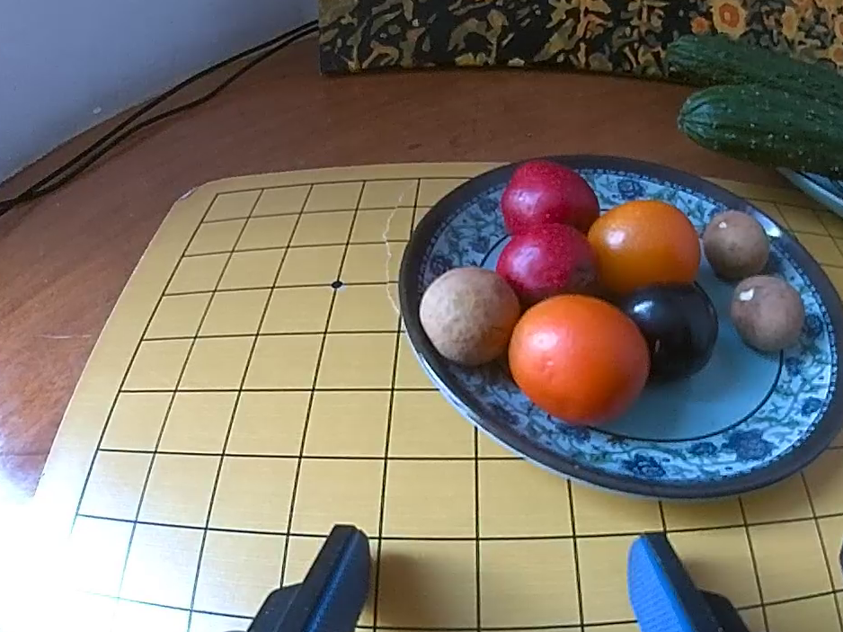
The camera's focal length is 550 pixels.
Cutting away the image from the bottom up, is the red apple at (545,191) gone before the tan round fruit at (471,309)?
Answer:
no
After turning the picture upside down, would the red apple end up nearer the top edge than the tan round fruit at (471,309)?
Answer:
no
